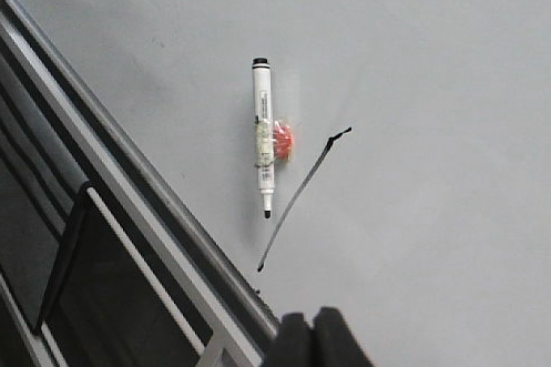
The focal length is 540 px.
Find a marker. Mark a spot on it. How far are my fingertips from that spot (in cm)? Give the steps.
Where the fingertips would meet: pixel (320, 350), depth: about 11.7 cm
Marker: pixel (262, 70), depth: about 46.3 cm
Forward = object depth - fingertip depth = 46.3 - 11.7 = 34.6 cm
Right of the fingertips: about -4.7 cm
Down from the fingertips: about -14.5 cm
Distance = sqrt(forward^2 + right^2 + down^2) = sqrt(34.6^2 + (-4.7)^2 + (-14.5)^2) = 37.8 cm
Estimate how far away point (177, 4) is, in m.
0.561
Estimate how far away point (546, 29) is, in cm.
33.2
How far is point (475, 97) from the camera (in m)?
0.363
